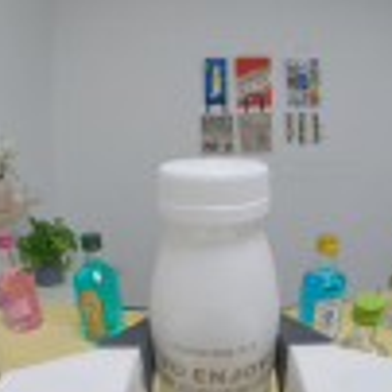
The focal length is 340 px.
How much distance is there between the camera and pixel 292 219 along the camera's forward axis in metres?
2.014

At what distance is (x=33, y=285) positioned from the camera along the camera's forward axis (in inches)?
11.56

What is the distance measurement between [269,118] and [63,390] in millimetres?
1948

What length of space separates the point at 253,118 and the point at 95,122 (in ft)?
3.124

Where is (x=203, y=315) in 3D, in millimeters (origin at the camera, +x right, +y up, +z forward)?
(2, -35, 94)

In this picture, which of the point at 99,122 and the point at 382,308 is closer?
the point at 382,308

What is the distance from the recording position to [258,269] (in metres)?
0.097

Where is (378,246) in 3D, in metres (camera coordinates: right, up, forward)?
(1.208, -0.370, 2.025)

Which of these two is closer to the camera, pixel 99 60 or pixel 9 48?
pixel 9 48

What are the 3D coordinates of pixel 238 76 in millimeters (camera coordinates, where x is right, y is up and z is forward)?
(246, 690, 1859)

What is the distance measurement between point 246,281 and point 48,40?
216.5 cm

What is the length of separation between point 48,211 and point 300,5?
199.5 cm

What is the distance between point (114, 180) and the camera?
2.024 m

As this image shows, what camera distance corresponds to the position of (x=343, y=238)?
2.024m

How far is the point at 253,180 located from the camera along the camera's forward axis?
0.296 feet

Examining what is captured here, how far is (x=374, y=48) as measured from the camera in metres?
1.770

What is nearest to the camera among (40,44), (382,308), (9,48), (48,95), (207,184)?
(207,184)

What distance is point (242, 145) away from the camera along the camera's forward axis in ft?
6.355

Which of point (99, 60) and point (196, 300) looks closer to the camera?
point (196, 300)

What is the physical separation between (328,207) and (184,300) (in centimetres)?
206.0

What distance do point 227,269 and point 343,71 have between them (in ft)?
6.819

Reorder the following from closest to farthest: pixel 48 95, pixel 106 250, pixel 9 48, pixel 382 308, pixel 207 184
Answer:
pixel 207 184 < pixel 382 308 < pixel 9 48 < pixel 48 95 < pixel 106 250

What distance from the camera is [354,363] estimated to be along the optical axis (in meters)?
0.080
